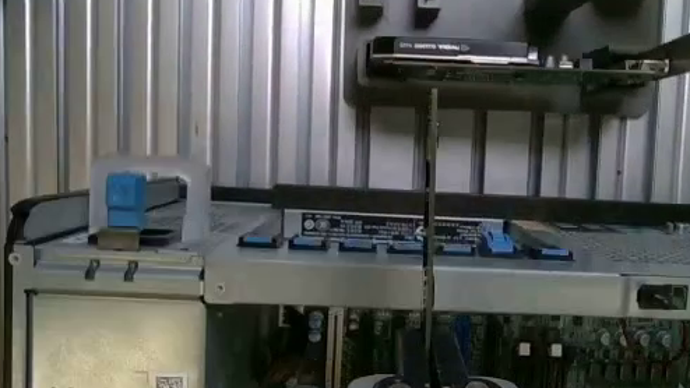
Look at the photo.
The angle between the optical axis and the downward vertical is 4°.
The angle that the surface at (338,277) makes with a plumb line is 89°.
